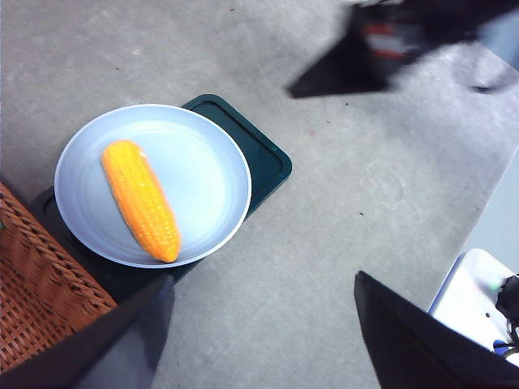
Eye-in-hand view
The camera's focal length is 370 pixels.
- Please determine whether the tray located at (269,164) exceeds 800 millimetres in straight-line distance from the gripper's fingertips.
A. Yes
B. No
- B
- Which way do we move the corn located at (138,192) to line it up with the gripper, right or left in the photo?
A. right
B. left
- A
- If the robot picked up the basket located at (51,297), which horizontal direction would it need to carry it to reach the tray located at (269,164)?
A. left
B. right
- B
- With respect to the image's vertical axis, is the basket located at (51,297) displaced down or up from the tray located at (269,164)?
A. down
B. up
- A
